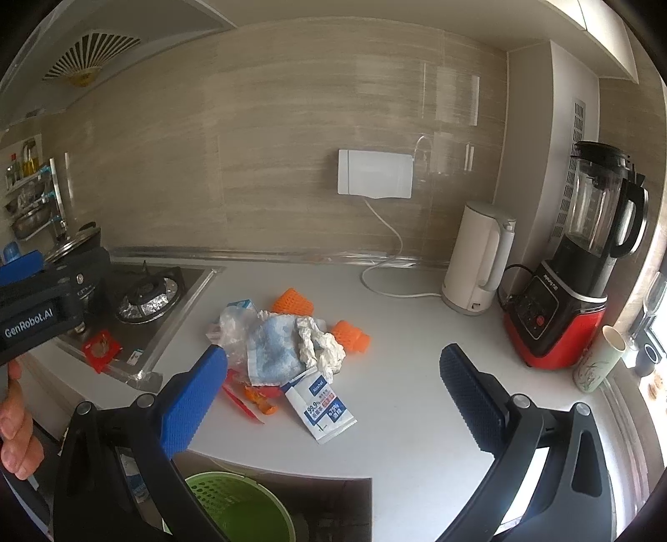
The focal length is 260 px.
depth reading for the white kettle at (479,259): 0.502 m.
the wipes packet at (323,403) depth value: 0.362 m.
measured depth of the spot at pixel (261,75): 0.497 m.
proximity winner the spot at pixel (184,250) vs the spot at pixel (216,158): The spot at pixel (216,158).
lens-to-spot at pixel (372,266) distance: 0.750 m.
the wipes packet at (323,403)–the white kettle at (479,259) distance: 0.435 m.
depth at the spot at pixel (470,232): 0.506 m.
the spot at pixel (364,439) camera range: 0.324 m.
